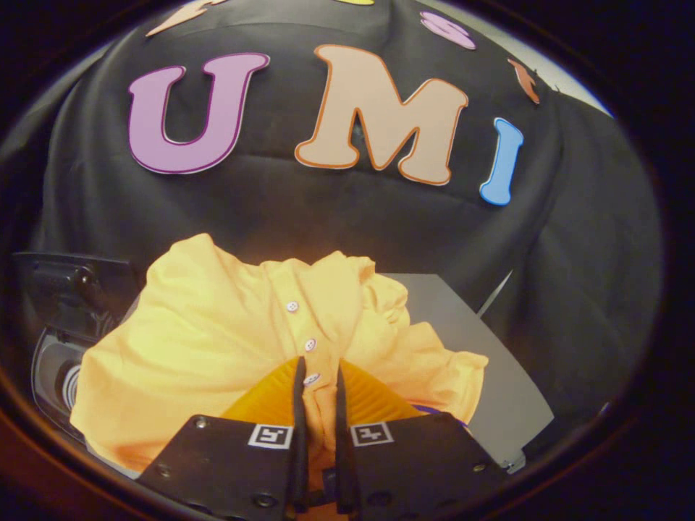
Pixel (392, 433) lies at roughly 60 millimetres from the camera.
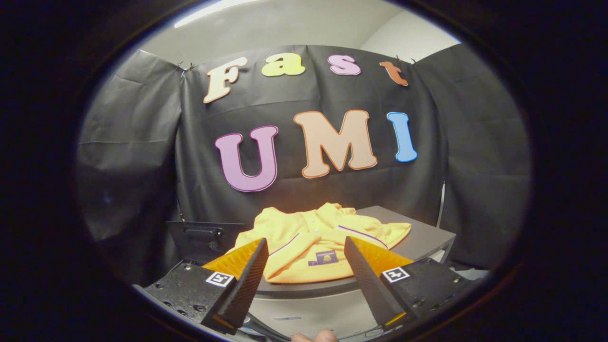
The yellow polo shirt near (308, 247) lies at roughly 208 millimetres from the camera.
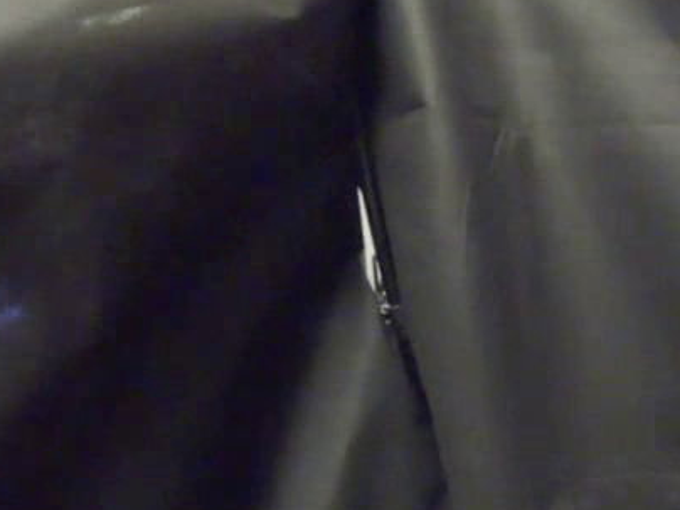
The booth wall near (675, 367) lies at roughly 251 millimetres from the camera.
